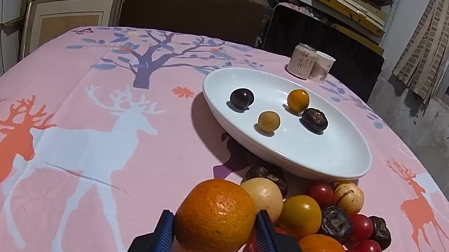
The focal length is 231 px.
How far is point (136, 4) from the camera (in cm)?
103.8
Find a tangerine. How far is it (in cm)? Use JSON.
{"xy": [215, 221], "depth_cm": 9.8}
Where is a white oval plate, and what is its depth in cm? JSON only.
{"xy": [329, 163], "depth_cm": 27.3}
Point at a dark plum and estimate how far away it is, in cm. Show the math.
Location: (242, 98)
Endpoints: (233, 106), (250, 90)
Size in the image = √((250 − 233)² + (106 − 90)²) = 23 px
Real size ≈ 3.1 cm
Distance = focal length × real size ÷ size in the image = 231 × 3.1 ÷ 23 = 31.1 cm
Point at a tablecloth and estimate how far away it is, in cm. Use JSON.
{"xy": [67, 145], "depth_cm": 18.6}
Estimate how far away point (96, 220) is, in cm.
14.6
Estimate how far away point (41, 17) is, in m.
0.882
